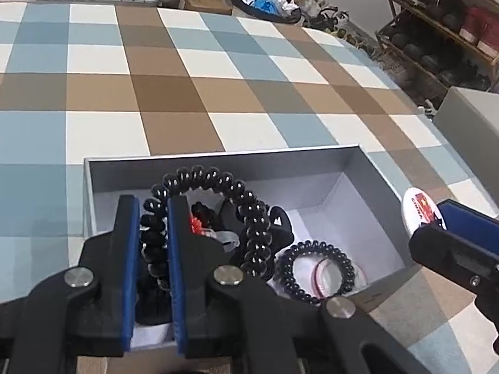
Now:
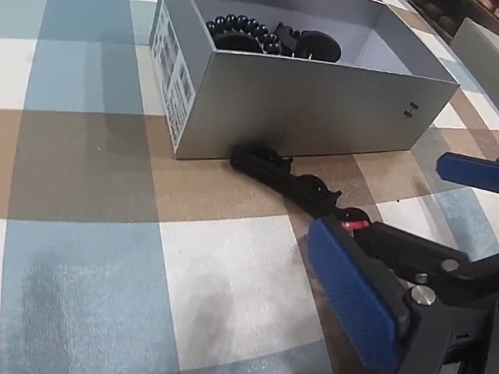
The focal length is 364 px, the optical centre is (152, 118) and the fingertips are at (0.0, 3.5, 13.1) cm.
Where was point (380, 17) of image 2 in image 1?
[351, 161]
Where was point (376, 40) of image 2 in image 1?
[344, 187]
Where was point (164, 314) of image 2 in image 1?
out of view
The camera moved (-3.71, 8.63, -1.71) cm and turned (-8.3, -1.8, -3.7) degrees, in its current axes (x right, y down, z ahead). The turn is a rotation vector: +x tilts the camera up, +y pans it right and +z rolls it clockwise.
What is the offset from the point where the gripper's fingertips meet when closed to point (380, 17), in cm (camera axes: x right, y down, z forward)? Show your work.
In image 1: (351, 161)
Lens distortion: too large to triangulate
Depth by eye ≈ 24.1 cm
Right of the camera ≈ 18.3 cm
Down from the camera ≈ -8.1 cm
From the fingertips = (right, down, depth) - fingertips = (18.3, -8.1, 24.1) - (0.0, 3.5, 13.1) = (18.3, -11.6, 11.0) cm
Is that point where the fingertips would close? no
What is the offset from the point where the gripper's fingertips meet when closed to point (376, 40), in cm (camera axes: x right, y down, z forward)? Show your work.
In image 1: (344, 187)
Lens distortion: too large to triangulate
Depth by eye ≈ 24.8 cm
Right of the camera ≈ 18.1 cm
Down from the camera ≈ -6.3 cm
From the fingertips = (right, down, depth) - fingertips = (18.1, -6.3, 24.8) - (0.0, 3.5, 13.1) = (18.1, -9.8, 11.7) cm
Is that point where the fingertips would close? no
